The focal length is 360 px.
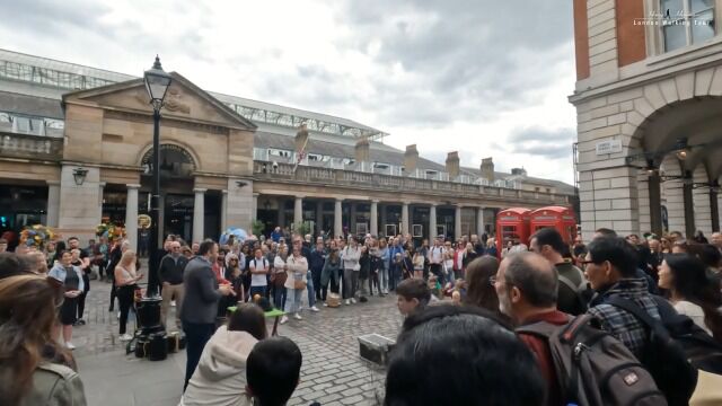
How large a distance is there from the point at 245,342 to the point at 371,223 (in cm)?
2522

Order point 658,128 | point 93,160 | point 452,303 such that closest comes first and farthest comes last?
1. point 452,303
2. point 658,128
3. point 93,160

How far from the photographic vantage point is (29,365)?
5.34 feet

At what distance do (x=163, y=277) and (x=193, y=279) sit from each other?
377 cm

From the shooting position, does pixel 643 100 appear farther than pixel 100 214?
No

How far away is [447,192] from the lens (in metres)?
32.2

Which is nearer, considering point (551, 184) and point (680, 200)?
point (680, 200)

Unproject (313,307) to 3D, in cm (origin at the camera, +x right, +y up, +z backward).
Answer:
(-134, -291, -1005)

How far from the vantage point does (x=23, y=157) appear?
16.9m

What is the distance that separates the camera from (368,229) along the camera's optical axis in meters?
29.9

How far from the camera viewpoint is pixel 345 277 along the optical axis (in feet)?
37.4

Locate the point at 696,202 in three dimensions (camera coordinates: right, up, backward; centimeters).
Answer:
(1644, 3, -1762)

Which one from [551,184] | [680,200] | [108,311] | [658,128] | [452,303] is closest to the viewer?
[452,303]

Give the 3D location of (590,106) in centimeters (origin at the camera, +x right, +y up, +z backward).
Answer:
(780, 328, -1223)

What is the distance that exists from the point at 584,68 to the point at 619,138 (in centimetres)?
287

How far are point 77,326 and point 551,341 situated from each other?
10.2 m

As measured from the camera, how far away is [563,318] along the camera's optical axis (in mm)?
1865

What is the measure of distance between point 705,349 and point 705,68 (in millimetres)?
11375

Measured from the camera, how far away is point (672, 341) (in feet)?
6.24

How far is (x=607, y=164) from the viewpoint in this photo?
38.2 ft

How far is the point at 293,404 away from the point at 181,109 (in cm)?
2018

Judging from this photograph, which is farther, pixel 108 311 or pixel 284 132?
pixel 284 132

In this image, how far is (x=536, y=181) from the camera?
5234cm
